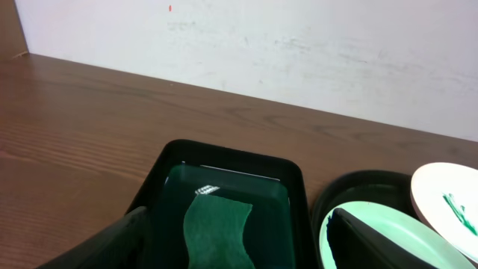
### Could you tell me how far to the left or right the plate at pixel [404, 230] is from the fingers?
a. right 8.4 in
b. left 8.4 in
a

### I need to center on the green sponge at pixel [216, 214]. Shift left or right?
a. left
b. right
a

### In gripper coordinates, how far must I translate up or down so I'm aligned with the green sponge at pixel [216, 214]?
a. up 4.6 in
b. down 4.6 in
b

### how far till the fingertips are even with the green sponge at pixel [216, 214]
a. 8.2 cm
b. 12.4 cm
b

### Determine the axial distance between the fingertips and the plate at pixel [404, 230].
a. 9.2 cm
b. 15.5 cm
b

